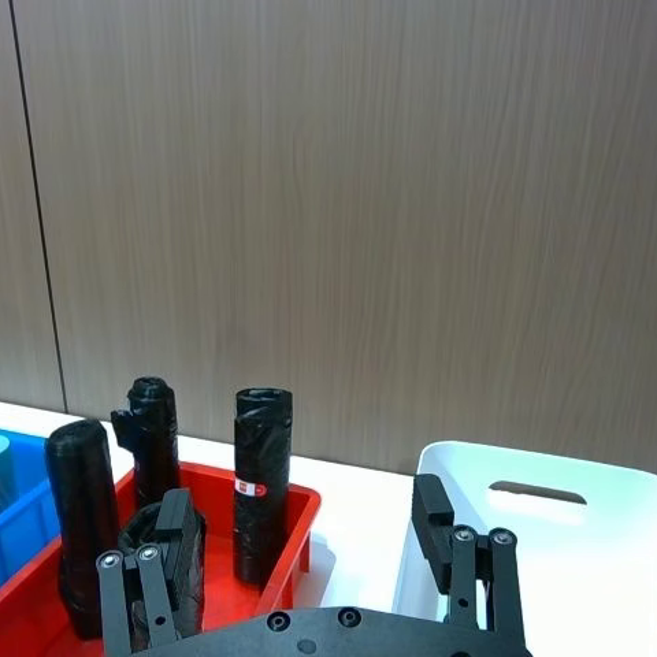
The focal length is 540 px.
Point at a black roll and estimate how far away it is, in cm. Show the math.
Location: (263, 409)
Edges: (260, 585), (263, 389)
Apparent size = sqrt((263 - 260)^2 + (585 - 389)^2) = 196 px
Physical size ≈ 16.4 cm
Depth = focal length * physical size / apparent size = 540 * 16.4 / 196 = 45.2 cm
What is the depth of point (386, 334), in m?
0.581
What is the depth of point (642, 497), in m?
0.420
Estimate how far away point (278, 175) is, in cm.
56.4
